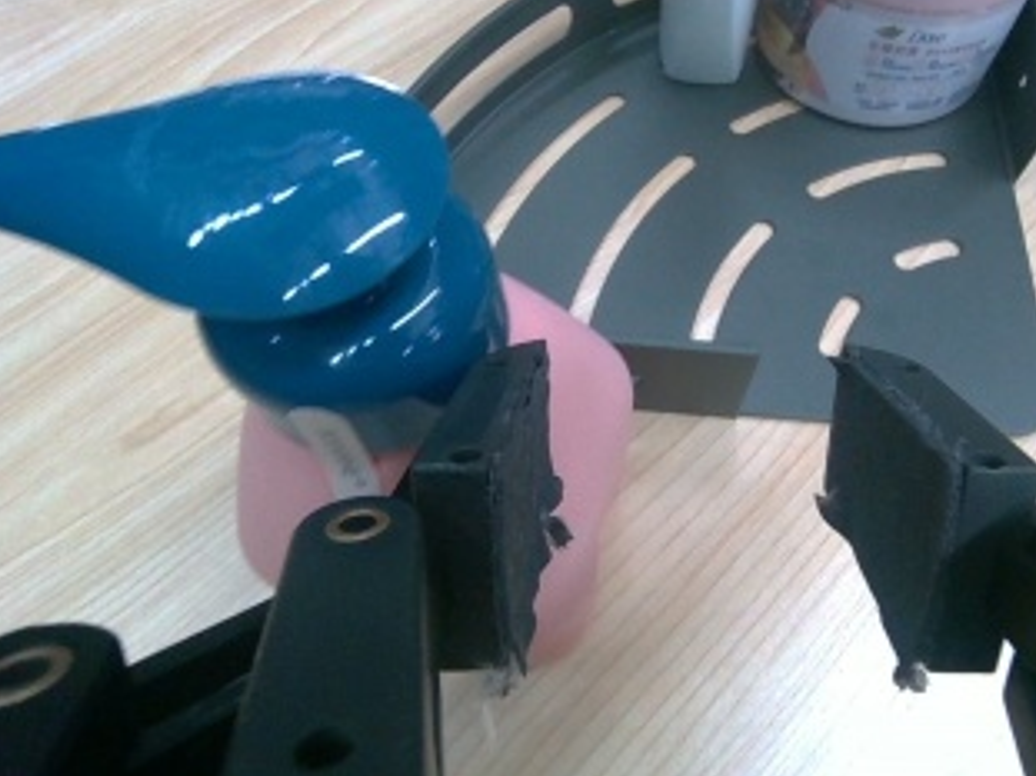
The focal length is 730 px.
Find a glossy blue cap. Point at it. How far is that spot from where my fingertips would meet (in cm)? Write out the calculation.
Where the fingertips would meet: at (688, 428), depth ~ 11.4 cm
Glossy blue cap: at (181, 188), depth ~ 7.1 cm
Forward = object depth - fingertip depth = 7.1 - 11.4 = -4.3 cm
Right of the fingertips ~ -5.3 cm
Down from the fingertips ~ -2.6 cm
Total distance = sqrt(forward**2 + right**2 + down**2) = sqrt((-4.3)**2 + (-5.3)**2 + (-2.6)**2) = 7.3 cm
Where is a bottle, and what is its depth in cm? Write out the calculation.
Position in the image: (877, 48)
Edges: (764, 53), (994, 53)
Apparent size = 994 - 764 = 230 px
Physical size ~ 8.0 cm
Distance = focal length * physical size / apparent size = 730 * 8.0 / 230 = 25.4 cm
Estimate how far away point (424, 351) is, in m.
0.09
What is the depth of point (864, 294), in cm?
24.2
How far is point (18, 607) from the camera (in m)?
0.19
